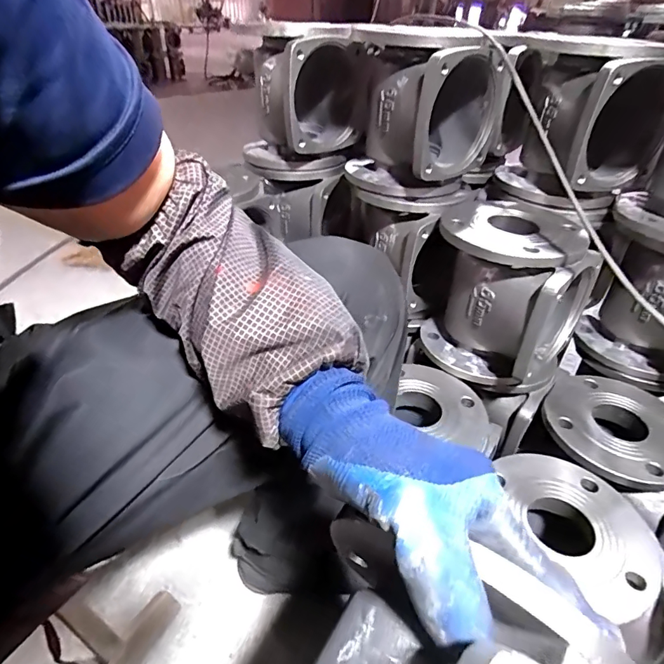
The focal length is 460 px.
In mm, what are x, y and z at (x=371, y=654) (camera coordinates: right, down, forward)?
(19, 155, 220)

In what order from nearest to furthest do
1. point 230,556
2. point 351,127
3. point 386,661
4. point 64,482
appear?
point 386,661
point 64,482
point 230,556
point 351,127

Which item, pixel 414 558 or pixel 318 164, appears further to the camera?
pixel 318 164

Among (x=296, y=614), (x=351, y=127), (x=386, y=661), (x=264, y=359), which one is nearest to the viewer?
(x=386, y=661)

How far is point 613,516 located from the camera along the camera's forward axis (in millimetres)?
473

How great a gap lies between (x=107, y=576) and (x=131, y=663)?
5.25 inches

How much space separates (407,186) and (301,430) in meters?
0.511

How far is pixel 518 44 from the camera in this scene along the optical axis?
0.633 meters

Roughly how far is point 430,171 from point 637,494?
466 mm

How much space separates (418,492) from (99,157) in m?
0.216

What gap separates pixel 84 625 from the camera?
0.500 m

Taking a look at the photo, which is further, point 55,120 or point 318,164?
point 318,164

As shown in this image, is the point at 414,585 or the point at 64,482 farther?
the point at 64,482

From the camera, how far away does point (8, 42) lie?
165 millimetres

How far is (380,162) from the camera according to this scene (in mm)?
676

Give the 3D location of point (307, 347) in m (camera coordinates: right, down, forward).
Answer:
(-0.014, 0.009, 0.256)

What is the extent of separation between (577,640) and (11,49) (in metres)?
0.319

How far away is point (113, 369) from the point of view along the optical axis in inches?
13.03

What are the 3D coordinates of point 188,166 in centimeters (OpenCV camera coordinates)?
(-9.3, -10.8, 29.7)

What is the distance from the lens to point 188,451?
33.5cm

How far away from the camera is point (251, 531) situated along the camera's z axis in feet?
1.655

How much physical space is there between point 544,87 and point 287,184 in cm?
40.1

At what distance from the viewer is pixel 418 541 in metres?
0.192
